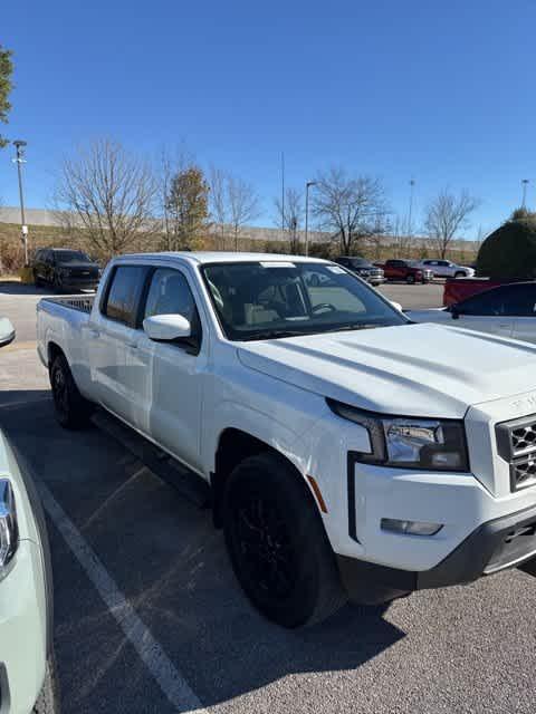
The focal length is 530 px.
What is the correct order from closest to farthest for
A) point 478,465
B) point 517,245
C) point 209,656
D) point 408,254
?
point 478,465, point 209,656, point 517,245, point 408,254

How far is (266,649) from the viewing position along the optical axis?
250cm

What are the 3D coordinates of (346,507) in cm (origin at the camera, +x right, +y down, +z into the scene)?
(31, 60, 211)

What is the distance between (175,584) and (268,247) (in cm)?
4782

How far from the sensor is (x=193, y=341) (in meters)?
3.15

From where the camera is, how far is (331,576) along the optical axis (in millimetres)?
2309

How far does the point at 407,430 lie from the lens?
6.78 feet

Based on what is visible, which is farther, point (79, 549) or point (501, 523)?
point (79, 549)

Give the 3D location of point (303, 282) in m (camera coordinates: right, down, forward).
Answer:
(0.25, -0.53, 3.77)

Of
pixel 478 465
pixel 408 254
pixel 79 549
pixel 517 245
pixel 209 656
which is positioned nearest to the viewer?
pixel 478 465

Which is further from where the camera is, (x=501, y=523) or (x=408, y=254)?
(x=408, y=254)

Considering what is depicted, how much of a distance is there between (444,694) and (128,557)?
1918 mm

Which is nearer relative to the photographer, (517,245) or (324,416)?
(324,416)

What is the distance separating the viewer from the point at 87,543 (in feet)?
11.2

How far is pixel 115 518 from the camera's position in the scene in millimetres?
3756

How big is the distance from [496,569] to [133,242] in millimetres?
30120

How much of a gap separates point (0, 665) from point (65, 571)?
173cm

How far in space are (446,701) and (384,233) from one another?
188 feet

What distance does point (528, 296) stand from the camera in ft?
23.5

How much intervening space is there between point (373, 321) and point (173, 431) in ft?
4.92

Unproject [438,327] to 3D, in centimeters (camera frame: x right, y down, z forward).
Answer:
(112, -19, 347)

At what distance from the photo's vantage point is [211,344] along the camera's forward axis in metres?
3.00

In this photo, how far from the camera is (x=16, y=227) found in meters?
49.0
